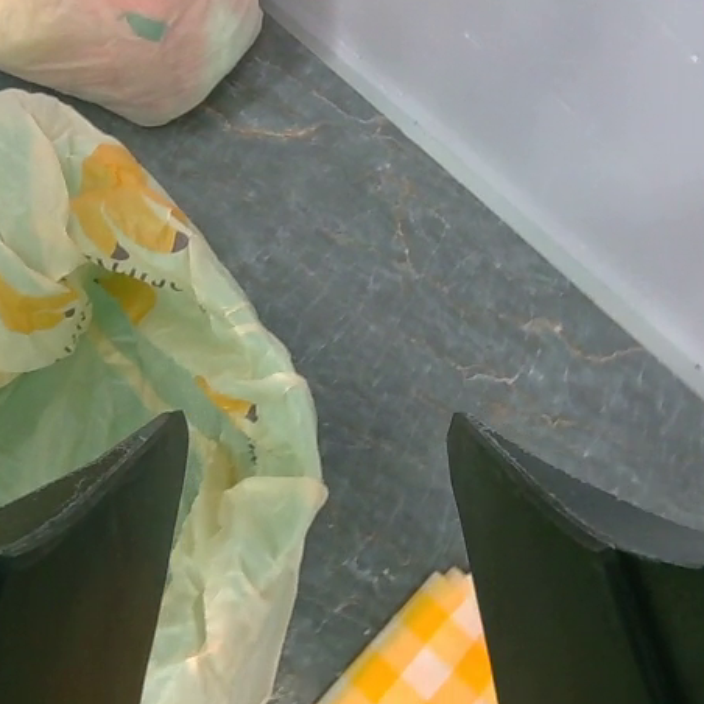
lateral offset of the bag at (x=28, y=302) from the gripper fingers?
A: left 12 centimetres B: right 12 centimetres
Answer: A: left 12 centimetres
How much more forward travel do the fingers need to be level with the bag at (x=28, y=302)?
A: 3 centimetres B: 5 centimetres C: 9 centimetres D: 16 centimetres
Answer: C: 9 centimetres
